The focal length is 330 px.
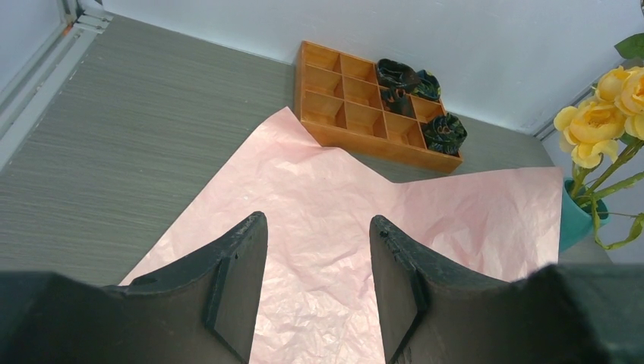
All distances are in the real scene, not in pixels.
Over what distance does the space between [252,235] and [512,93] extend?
0.93 metres

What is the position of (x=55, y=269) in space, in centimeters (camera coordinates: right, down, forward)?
(-28.9, 9.3, 35.2)

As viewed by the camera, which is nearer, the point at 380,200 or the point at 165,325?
the point at 165,325

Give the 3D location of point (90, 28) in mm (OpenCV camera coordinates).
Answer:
(-422, -285, 592)

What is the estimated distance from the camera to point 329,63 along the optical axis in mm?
734

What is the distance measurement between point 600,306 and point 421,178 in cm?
64.3

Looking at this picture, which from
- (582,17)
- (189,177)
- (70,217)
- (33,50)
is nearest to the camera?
(70,217)

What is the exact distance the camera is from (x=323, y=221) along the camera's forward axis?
51.0 cm

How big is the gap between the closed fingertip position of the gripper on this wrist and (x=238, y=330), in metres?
0.06

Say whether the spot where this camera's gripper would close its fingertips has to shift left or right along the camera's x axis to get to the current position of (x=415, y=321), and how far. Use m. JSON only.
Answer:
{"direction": "right", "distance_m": 0.024}

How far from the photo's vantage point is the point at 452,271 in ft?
0.27

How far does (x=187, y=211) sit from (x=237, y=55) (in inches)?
15.21

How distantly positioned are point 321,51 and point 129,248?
54.5 cm

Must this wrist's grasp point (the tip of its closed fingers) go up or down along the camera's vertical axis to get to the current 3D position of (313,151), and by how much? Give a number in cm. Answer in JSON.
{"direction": "up", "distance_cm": 7.6}

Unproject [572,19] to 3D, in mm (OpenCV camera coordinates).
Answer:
(538, -355, 697)

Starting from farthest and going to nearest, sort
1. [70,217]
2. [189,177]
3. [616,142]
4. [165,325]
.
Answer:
[189,177]
[70,217]
[616,142]
[165,325]

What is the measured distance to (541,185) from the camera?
1.355 ft

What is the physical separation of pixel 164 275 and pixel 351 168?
52.4cm

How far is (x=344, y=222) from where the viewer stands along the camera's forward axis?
0.52m

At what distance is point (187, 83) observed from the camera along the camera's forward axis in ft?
1.91

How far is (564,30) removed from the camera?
71.7 centimetres

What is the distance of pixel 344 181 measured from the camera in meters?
0.57

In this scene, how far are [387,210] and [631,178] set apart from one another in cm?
31.6

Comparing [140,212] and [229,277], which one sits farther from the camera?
[140,212]

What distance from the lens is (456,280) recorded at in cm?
7.3

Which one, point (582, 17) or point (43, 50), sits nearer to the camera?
point (43, 50)

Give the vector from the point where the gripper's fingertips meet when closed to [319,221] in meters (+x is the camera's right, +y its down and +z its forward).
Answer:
(-0.001, 0.040, 0.357)
